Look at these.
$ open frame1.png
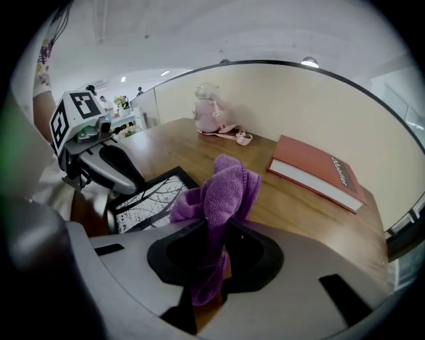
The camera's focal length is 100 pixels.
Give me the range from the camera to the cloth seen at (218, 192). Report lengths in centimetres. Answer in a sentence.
The cloth seen at (218, 192) sits 10.2cm from the camera.
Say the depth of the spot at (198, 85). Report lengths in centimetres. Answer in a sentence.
As far as I can tell, the spot at (198, 85) is 40.6cm from the camera.
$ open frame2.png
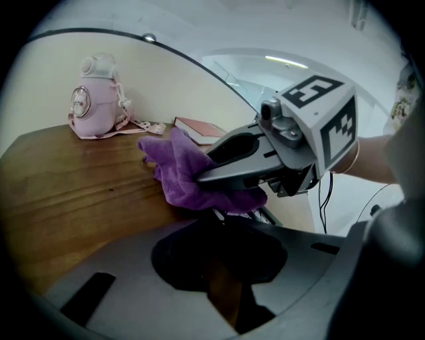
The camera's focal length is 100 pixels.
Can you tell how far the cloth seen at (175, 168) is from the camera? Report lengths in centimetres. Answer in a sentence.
Seen from the camera, the cloth seen at (175, 168) lies at a depth of 11.6cm.
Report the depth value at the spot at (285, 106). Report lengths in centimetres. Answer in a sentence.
As far as I can tell, the spot at (285, 106) is 7.9cm from the camera.
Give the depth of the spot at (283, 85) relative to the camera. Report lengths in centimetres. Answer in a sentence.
The photo places the spot at (283, 85) at a depth of 227.5cm.
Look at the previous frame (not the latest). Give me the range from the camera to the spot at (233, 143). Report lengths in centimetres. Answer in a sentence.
The distance between the camera and the spot at (233, 143) comes out to 30.2cm.
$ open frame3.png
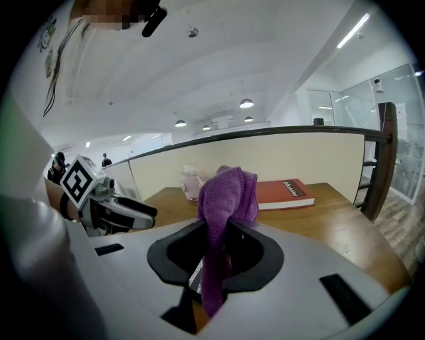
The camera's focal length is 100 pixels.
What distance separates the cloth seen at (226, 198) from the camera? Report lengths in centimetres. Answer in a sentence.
The depth of the cloth seen at (226, 198) is 10.0cm.
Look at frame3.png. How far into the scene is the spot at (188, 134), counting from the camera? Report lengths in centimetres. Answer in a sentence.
Seen from the camera, the spot at (188, 134) lies at a depth of 622.3cm.
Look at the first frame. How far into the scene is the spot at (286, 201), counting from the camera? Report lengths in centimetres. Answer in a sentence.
The camera sees the spot at (286, 201) at a depth of 14.5cm.
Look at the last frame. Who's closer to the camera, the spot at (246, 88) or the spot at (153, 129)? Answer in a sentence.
Between the spot at (246, 88) and the spot at (153, 129), the one more in the foreground is the spot at (246, 88).
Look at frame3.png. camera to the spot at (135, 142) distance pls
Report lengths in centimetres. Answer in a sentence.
Looking through the camera, the spot at (135, 142) is about 434.0cm away.
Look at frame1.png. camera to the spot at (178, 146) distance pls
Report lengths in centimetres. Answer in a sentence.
The spot at (178, 146) appears at a camera distance of 29.1cm.
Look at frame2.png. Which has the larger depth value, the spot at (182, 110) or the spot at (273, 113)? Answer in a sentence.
Of the spot at (182, 110) and the spot at (273, 113), the camera is farther from the spot at (182, 110).
